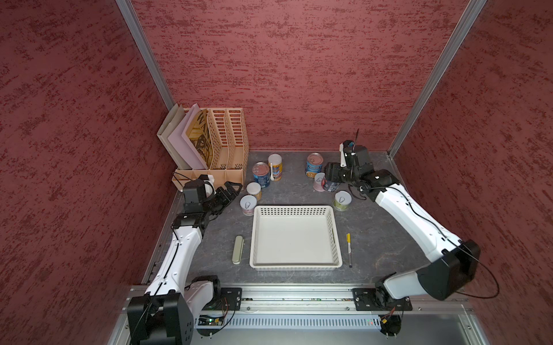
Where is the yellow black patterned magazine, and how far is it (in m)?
(200, 132), 1.019 m
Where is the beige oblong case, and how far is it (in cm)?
(239, 241), 85.7 cm
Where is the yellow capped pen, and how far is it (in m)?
(349, 235), 0.899 m
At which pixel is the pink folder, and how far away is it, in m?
(180, 139), 0.881 m
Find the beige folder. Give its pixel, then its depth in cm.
(176, 114), 95.7 cm
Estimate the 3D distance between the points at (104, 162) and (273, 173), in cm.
64.9
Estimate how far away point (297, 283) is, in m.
0.797
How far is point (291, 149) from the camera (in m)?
1.266
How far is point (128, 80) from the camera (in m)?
0.754
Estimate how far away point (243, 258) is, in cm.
84.6
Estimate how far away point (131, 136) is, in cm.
77.1
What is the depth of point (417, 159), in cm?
105.3
